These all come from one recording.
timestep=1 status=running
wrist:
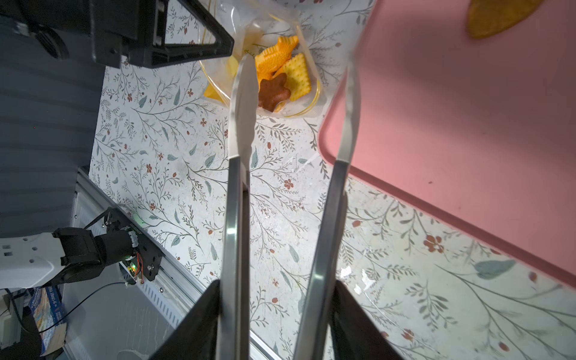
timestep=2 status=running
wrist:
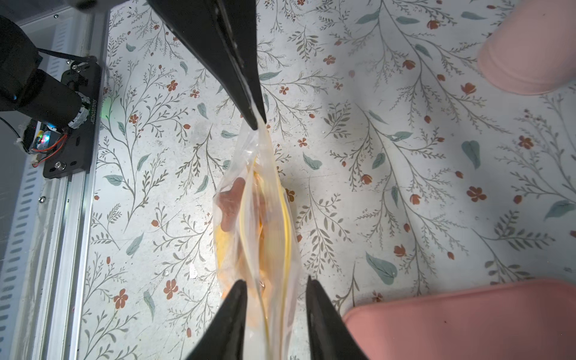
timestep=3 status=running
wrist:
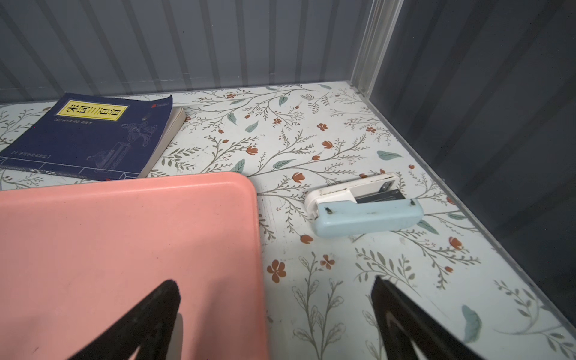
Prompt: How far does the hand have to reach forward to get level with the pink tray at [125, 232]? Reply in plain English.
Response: In the pointing direction, the distance still to close between the jaws and the pink tray at [125, 232] is 8.2 cm.

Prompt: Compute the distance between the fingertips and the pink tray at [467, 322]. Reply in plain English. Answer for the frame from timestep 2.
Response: Straight-line range from the fingertips to the pink tray at [467, 322]: 20.2 cm.

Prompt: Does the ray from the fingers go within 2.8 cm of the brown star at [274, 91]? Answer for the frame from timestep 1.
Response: Nope.

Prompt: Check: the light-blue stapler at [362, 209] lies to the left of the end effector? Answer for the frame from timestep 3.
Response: Nope.

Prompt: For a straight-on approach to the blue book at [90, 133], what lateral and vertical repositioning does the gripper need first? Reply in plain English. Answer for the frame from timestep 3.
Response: In its own frame, the gripper should go toward the blue book at [90, 133] by 24.7 cm left and 1.8 cm up.

